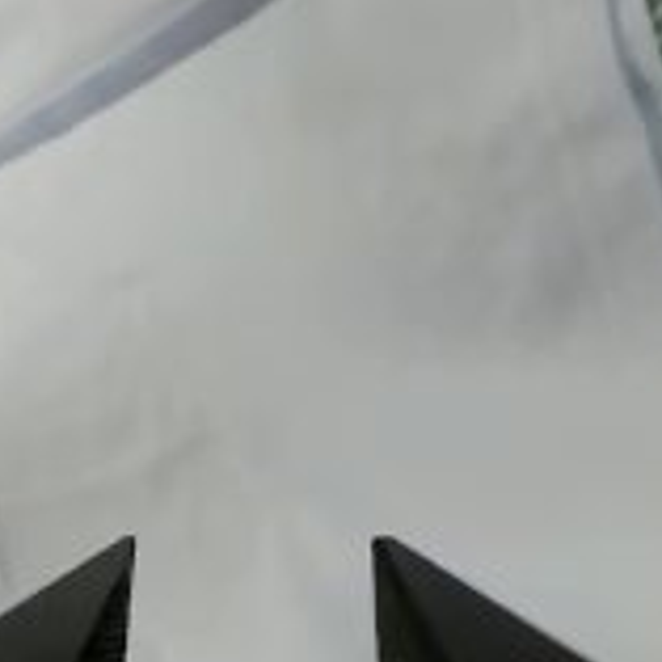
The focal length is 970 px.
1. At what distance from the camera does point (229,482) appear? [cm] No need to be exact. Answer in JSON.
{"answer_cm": 33}
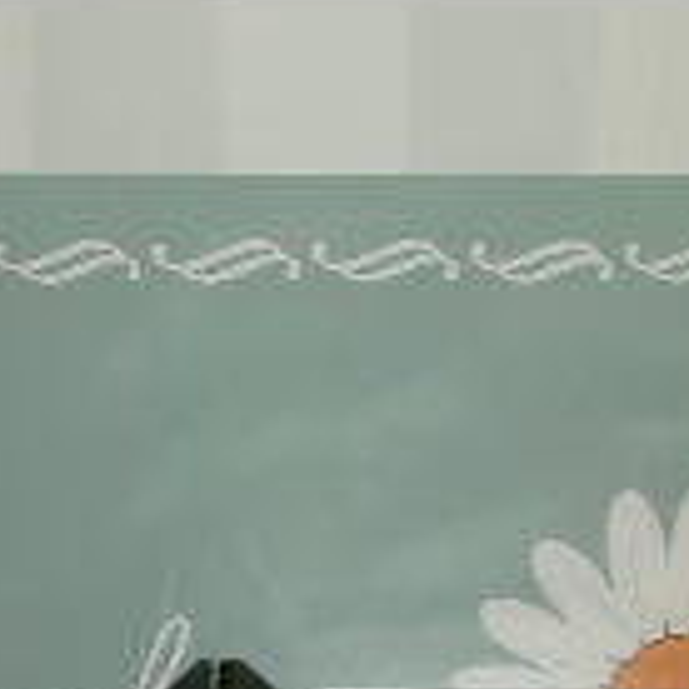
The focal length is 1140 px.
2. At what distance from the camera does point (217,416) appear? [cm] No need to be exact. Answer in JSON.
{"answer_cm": 29}
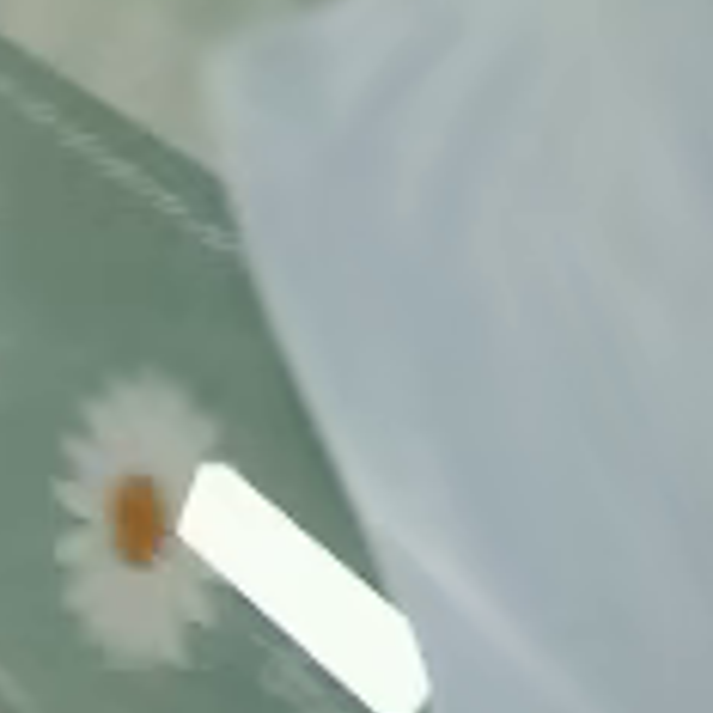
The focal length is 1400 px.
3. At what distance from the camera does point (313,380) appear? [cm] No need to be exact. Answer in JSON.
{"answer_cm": 45}
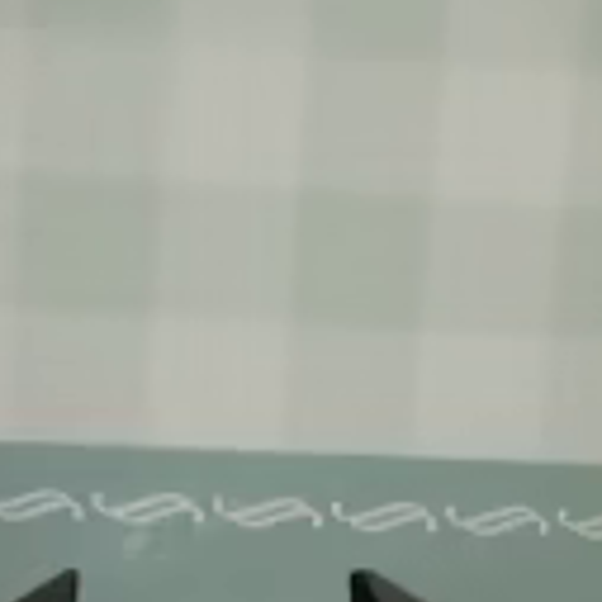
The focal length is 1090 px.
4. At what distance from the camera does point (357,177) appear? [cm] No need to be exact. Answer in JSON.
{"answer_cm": 34}
